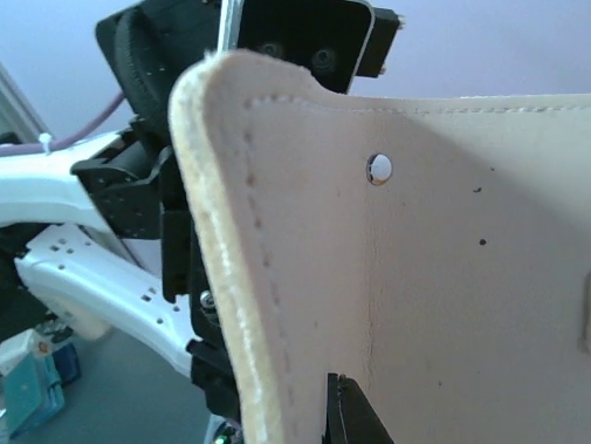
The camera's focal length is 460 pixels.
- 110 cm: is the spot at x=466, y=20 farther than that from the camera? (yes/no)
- No
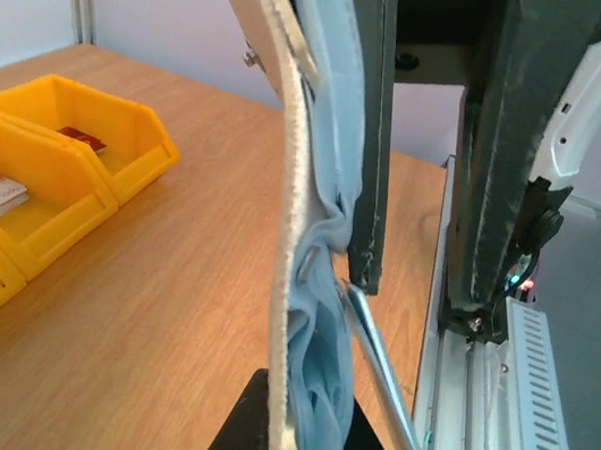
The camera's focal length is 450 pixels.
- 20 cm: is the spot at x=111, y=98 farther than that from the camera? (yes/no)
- Yes
